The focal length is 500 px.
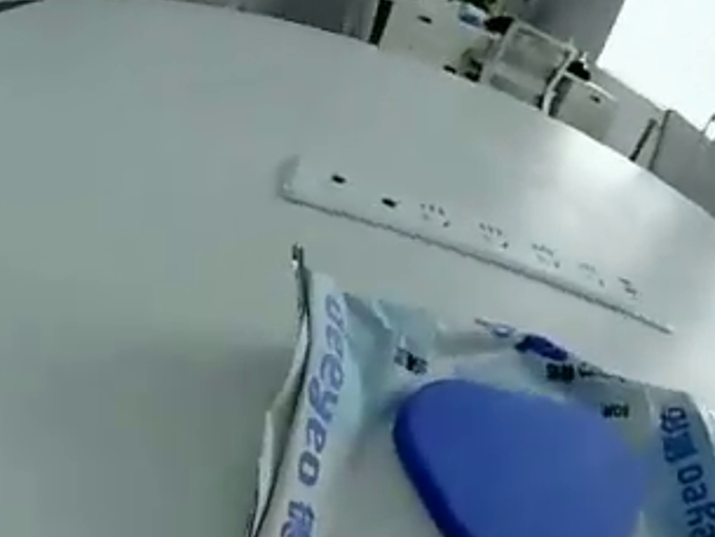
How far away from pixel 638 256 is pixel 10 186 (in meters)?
0.477

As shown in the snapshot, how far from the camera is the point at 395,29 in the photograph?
105.05 inches

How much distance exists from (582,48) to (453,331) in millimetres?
4745

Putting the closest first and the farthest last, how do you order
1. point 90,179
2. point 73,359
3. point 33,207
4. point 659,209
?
point 73,359 → point 33,207 → point 90,179 → point 659,209

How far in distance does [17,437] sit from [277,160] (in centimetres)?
21.9

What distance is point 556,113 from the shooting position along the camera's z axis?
9.560 feet

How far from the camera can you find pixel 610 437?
7.14 inches

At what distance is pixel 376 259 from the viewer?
0.240m

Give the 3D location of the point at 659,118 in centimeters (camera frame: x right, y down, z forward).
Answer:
(210.7, -112.5, 289.5)

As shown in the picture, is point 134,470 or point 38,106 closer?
point 134,470

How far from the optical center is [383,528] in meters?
0.121

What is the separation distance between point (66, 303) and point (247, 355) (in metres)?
0.069

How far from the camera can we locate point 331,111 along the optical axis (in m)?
0.399

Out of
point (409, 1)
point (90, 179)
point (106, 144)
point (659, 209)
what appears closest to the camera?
point (90, 179)

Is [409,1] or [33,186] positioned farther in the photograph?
[409,1]

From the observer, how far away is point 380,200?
0.954 feet

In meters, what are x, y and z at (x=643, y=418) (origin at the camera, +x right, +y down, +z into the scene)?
(0.135, 0.064, 0.196)

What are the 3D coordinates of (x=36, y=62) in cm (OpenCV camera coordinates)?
(-27.0, -19.4, 34.0)

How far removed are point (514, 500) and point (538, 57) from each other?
315.7cm

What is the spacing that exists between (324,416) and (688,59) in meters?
3.815

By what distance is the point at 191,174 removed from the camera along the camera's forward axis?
9.80 inches

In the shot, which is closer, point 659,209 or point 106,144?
point 106,144

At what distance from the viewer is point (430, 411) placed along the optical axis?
15.4 cm
